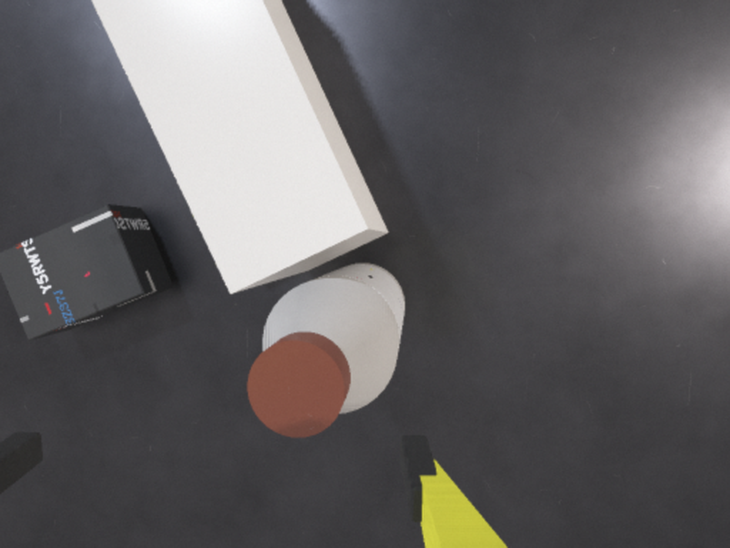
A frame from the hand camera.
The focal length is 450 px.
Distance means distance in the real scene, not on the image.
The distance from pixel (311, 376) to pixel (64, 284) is 0.238 meters.
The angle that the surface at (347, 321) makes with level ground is 66°.
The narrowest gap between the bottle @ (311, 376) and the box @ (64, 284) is 0.107 meters.
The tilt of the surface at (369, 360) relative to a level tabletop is 66°.
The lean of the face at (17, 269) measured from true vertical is 90°.
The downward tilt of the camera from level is 82°.
